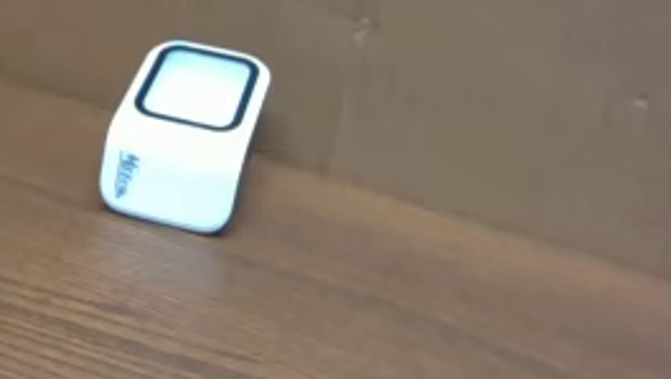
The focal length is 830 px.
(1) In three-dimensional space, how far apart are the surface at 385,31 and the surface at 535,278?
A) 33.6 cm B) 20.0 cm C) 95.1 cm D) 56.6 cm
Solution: B
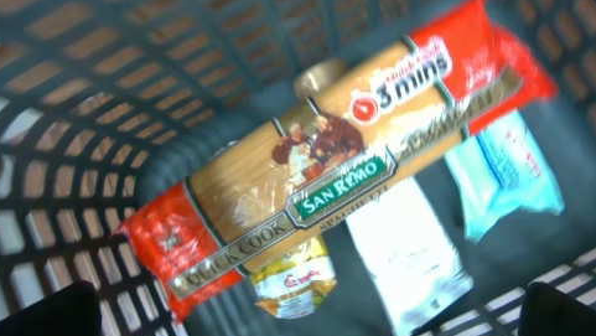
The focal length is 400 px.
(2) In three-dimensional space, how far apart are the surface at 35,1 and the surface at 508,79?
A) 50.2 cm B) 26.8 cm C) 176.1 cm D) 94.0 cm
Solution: B
